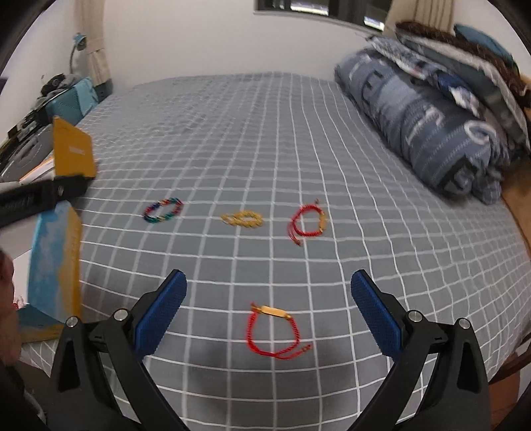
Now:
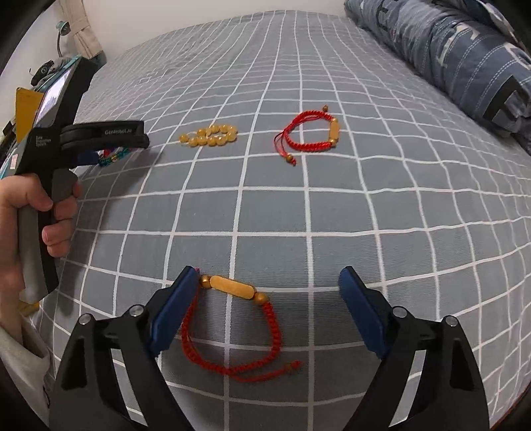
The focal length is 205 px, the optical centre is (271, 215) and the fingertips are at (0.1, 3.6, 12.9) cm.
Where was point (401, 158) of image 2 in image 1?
[362, 239]
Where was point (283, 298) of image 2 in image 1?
[298, 316]
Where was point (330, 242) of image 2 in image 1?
[320, 288]
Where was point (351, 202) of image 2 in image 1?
[331, 267]
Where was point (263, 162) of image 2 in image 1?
[282, 242]
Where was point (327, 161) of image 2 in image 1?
[318, 243]
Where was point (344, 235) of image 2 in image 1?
[328, 284]
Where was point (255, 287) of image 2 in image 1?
[284, 311]
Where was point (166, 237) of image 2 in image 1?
[227, 285]
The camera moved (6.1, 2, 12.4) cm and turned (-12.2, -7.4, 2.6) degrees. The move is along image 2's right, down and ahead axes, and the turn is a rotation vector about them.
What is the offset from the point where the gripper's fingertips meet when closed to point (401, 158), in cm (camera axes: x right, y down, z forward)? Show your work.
Match in image 1: (362, 239)
Lens distortion: too large to triangulate
Depth: about 16.2 cm
Right of the camera: about 12.5 cm
Down from the camera: about -5.5 cm
From the fingertips = (right, down, depth) - fingertips = (12.5, -5.5, 16.2) - (0.1, 3.6, 12.9) = (12.4, -9.1, 3.3) cm
Between the fingers? no
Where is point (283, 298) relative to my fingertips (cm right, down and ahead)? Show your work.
Match in image 1: (298, 316)
Lens distortion: too large to triangulate
Depth: about 11.6 cm
Right of the camera: about 0.8 cm
Down from the camera: about 5.0 cm
From the fingertips = (right, down, depth) - fingertips = (0.8, 5.0, 11.6) - (0.1, 3.6, 12.9) = (0.7, 1.4, -1.3) cm
Between the fingers? yes
